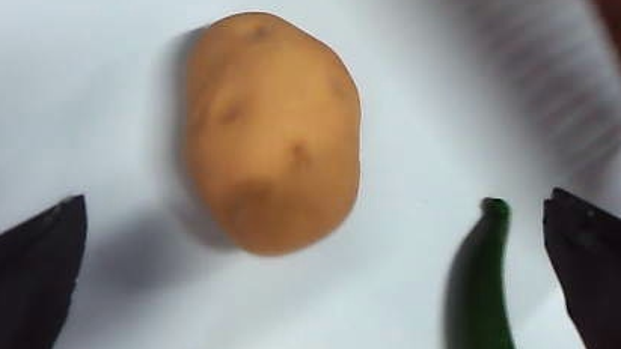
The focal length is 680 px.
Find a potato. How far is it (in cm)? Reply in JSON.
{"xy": [272, 136], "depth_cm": 22.7}
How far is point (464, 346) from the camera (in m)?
0.28
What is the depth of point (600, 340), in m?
0.09
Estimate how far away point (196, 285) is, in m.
0.26
